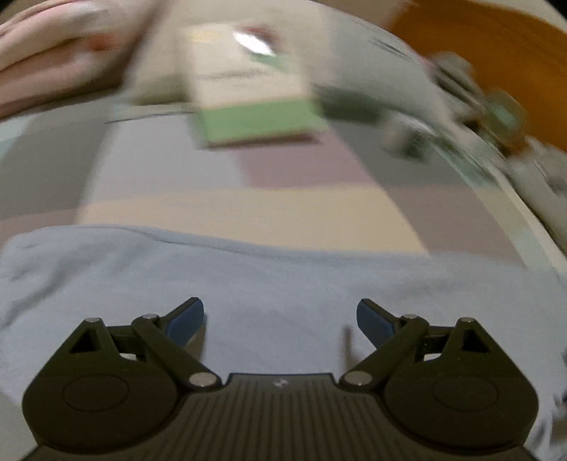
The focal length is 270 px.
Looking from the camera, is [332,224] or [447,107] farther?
[447,107]

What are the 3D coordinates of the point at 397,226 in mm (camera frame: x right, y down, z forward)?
(118, -14, 250)

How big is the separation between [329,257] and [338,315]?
0.05 meters

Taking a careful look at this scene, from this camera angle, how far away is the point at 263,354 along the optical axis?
0.489 feet

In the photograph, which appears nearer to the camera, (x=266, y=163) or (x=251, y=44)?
(x=266, y=163)

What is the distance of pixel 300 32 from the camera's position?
1.098ft

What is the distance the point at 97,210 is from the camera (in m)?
0.19

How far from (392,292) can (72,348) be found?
21.0cm

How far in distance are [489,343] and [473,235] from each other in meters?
0.28

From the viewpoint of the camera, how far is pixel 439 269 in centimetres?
22.4

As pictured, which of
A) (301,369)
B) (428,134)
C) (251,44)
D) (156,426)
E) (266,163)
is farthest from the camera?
(428,134)

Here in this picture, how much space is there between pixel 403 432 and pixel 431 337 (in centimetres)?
5.3

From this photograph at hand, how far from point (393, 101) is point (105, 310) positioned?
518 mm

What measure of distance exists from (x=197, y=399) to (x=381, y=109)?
0.51 meters

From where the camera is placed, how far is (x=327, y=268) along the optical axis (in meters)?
0.20

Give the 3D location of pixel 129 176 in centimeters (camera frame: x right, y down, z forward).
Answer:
(-14.8, -6.2, 22.3)

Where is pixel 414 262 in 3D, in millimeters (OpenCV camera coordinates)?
(124, 21, 223)

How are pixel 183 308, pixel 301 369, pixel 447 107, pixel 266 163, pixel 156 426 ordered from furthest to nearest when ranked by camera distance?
pixel 447 107 > pixel 266 163 > pixel 301 369 > pixel 183 308 > pixel 156 426

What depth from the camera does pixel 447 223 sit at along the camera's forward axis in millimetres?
275

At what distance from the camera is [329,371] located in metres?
0.15

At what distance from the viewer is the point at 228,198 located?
0.23 m

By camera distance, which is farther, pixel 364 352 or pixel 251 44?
pixel 251 44

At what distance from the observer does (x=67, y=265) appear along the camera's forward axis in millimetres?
150
